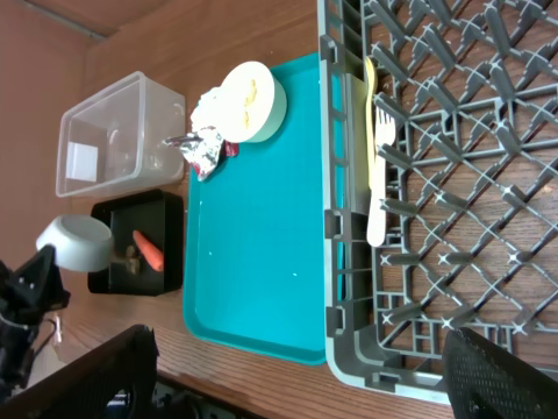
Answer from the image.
Of pixel column 419, row 335 and pixel column 179, row 119, the camera is farther from pixel column 179, row 119.
Pixel column 388, row 153 sits 366 mm from the camera.
When pixel column 155, row 23 and pixel column 337, row 343 are compared by camera distance, the farther is pixel column 155, row 23.
Measured point to point, pixel column 337, row 343 and pixel column 155, row 23 are 774 mm apart.
Pixel column 464, row 364 lies at roughly 82 mm from the camera.
The camera depth at pixel column 379, row 73 is 445 mm.
